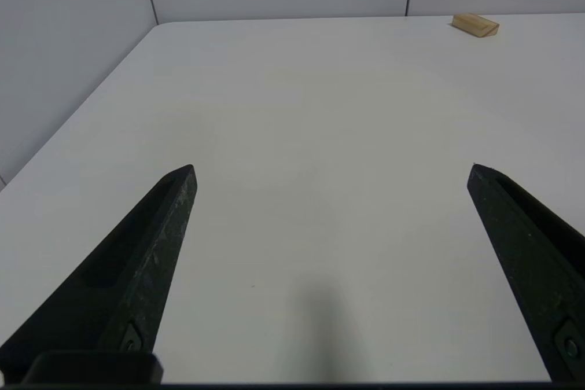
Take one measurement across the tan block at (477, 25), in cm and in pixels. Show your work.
Physical span ≈ 6.6 cm
Endpoints: (453, 16), (496, 33)
Span in the image = √((496 - 453)² + (33 - 16)²) = 46 px
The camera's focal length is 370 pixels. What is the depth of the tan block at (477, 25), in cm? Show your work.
Distance from the camera = focal length · physical span / span in the image = 370 · 6.6 / 46 = 53.1 cm
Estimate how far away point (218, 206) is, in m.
0.300
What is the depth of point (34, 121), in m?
0.374
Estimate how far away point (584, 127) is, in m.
0.357
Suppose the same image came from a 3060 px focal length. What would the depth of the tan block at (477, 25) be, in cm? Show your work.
Distance from the camera = focal length · physical span / span in the image = 3060 · 6.6 / 46 = 439.0 cm
